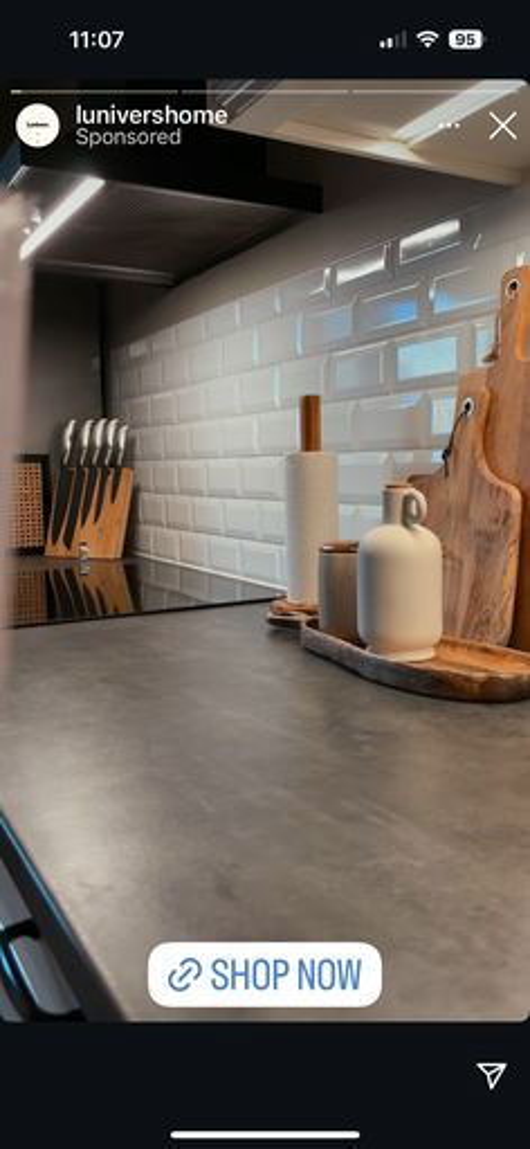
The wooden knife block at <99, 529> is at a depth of 3098 millimetres.
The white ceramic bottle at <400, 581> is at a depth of 1498 millimetres.
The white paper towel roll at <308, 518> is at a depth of 1863 millimetres.
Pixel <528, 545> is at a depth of 1537 millimetres.
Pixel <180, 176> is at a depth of 2012 millimetres.
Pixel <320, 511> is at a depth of 1863 millimetres.
